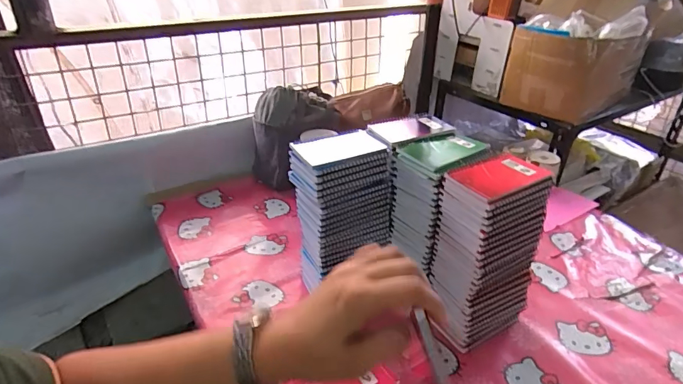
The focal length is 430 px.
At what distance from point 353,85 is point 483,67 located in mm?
397

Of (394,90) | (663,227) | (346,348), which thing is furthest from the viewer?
(663,227)

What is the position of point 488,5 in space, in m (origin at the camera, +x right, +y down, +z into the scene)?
(0.423, -0.534, 1.193)

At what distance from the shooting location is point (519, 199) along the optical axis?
1.867 feet

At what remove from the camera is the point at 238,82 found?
1.079 meters

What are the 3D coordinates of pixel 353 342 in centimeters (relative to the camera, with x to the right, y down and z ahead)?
(0.8, 9.8, 28.9)

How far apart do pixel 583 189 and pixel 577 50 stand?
0.418 metres

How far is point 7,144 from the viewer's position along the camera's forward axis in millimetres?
881

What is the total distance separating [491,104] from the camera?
122.0 cm

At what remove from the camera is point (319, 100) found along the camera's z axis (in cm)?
107.6

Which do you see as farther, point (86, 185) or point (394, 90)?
point (394, 90)

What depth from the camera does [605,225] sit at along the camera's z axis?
3.186ft

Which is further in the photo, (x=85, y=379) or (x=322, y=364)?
(x=85, y=379)

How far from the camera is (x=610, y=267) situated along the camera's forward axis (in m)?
0.857

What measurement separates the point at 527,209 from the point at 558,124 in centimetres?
59.1

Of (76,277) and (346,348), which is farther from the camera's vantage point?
(76,277)

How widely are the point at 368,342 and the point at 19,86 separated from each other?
937 millimetres

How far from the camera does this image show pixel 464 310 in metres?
0.654

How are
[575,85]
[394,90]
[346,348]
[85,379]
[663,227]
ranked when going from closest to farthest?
1. [346,348]
2. [85,379]
3. [575,85]
4. [394,90]
5. [663,227]

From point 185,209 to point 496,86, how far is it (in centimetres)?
92.1

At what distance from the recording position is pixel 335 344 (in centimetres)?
29.1

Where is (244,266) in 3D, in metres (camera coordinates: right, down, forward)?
(-0.187, 0.145, 0.854)

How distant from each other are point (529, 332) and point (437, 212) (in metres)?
0.271
